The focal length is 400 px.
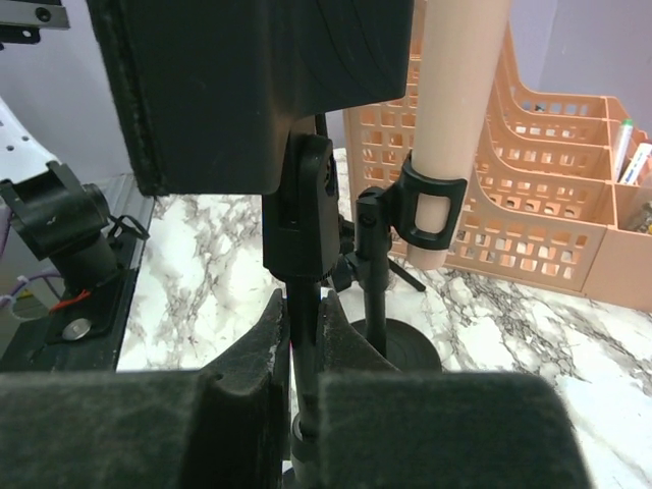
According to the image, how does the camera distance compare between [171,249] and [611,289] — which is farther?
[171,249]

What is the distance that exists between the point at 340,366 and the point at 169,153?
5.1 cm

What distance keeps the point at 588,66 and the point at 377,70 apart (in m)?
0.763

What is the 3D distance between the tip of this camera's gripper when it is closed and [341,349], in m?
0.062

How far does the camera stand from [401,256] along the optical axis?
47.9 cm

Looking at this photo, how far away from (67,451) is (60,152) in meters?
0.799

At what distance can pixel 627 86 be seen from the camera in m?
0.600

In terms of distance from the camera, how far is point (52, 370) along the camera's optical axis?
403 mm

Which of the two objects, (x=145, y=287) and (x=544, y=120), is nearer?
(x=145, y=287)

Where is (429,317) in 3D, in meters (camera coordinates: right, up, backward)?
(0.102, -0.071, -0.408)

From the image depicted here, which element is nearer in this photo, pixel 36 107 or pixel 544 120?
pixel 544 120

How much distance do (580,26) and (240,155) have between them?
815mm

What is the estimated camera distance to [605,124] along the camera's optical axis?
0.499 m

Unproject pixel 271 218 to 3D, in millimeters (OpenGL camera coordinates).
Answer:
(-15, 7, -102)

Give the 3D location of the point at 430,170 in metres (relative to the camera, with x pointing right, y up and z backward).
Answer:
(0.051, 0.039, -0.203)

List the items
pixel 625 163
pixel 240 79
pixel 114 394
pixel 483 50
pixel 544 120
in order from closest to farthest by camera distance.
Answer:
pixel 114 394, pixel 240 79, pixel 483 50, pixel 625 163, pixel 544 120

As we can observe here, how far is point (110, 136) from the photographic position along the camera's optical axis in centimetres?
67.4

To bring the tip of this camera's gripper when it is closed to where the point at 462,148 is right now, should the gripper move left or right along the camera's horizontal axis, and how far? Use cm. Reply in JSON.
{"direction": "right", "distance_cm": 7.0}

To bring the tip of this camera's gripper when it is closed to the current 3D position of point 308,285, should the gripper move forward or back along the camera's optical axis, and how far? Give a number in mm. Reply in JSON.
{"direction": "back", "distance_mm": 36}

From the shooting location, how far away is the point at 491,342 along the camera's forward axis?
0.377 meters

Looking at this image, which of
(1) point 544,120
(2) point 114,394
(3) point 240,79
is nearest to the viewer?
(2) point 114,394

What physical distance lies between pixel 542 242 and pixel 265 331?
1.202 feet

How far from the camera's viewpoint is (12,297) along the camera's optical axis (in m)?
0.490

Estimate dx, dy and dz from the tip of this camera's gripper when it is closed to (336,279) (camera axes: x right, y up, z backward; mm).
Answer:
(11, -2, -116)

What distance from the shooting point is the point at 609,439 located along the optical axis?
0.300 metres

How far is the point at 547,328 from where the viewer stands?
0.382 metres
